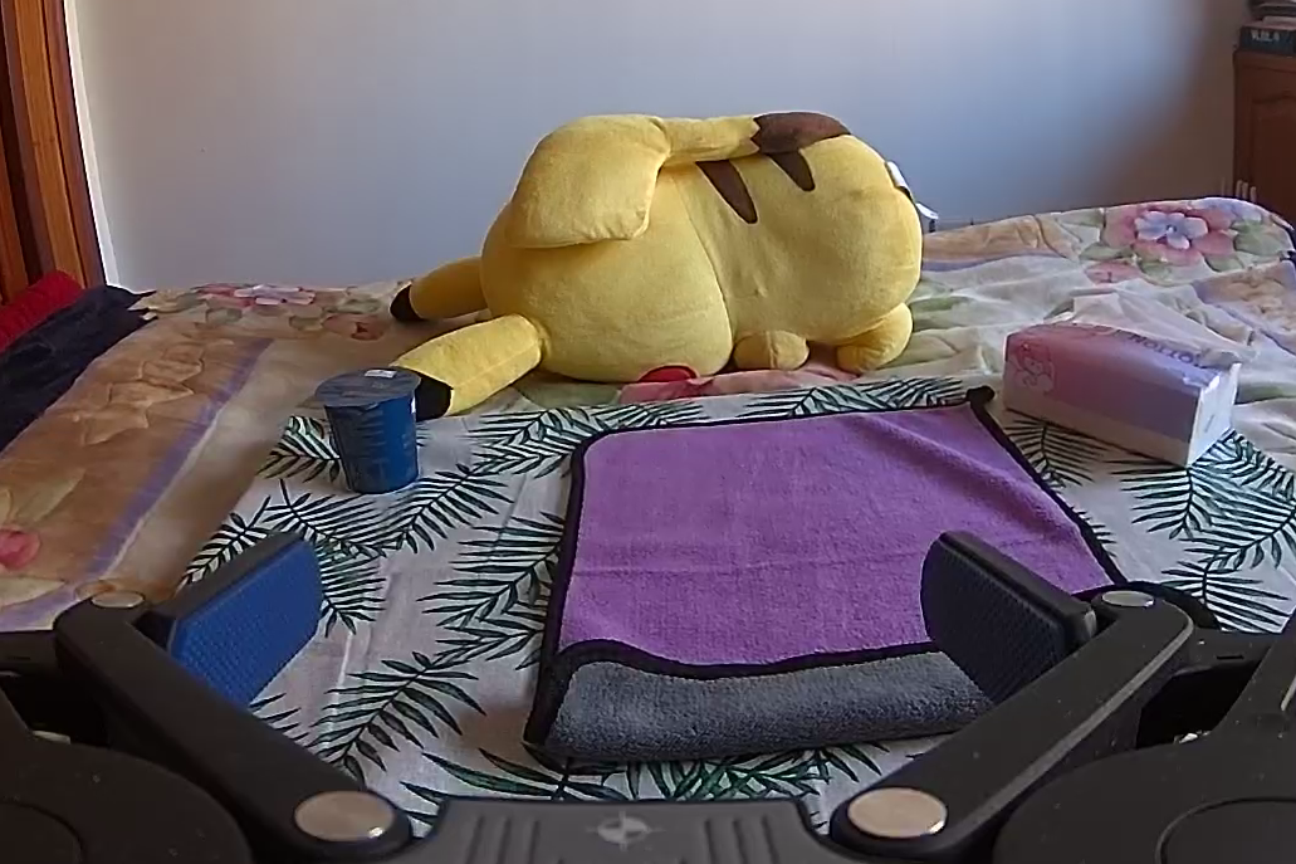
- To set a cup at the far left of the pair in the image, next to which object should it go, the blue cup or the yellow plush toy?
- The blue cup
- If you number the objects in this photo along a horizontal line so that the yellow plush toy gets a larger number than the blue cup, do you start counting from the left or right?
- Left
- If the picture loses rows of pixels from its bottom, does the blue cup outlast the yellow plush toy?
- No
